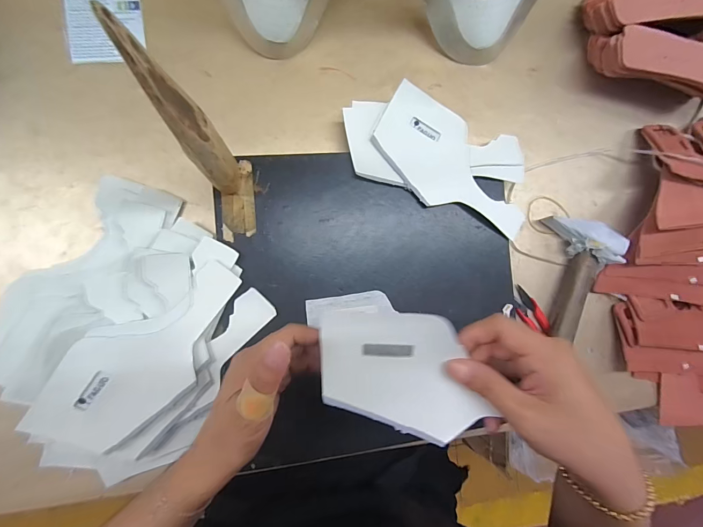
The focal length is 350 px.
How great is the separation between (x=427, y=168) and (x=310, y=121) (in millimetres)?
138

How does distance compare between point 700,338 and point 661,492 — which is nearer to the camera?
point 700,338

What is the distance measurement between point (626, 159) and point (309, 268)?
1.331 feet

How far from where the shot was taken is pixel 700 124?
41.4 centimetres

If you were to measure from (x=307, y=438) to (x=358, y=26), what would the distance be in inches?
17.23

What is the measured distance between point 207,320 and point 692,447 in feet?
5.919

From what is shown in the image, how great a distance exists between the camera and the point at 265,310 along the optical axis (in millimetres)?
337

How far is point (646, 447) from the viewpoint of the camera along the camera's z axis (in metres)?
0.616

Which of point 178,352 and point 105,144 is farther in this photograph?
point 105,144

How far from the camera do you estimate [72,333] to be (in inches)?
12.05

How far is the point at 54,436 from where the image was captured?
0.295 m

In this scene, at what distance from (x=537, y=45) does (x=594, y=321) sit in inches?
13.15

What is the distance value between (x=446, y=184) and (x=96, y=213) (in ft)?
1.166

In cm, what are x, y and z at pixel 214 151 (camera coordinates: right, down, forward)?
(-10.1, -8.3, 25.9)

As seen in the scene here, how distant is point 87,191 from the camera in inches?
13.83

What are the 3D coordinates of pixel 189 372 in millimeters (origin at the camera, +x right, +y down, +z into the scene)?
(-150, 101, 325)

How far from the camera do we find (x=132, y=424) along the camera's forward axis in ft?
1.024

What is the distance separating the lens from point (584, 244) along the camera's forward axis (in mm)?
380

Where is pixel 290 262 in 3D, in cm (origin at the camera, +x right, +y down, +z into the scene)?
(-6.1, 0.0, 35.0)

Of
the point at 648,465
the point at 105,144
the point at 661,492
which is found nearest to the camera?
the point at 105,144

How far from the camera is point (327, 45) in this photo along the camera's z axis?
38.4 centimetres

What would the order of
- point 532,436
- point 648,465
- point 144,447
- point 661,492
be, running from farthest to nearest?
1. point 661,492
2. point 648,465
3. point 144,447
4. point 532,436

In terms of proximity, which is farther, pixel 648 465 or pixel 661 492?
pixel 661 492
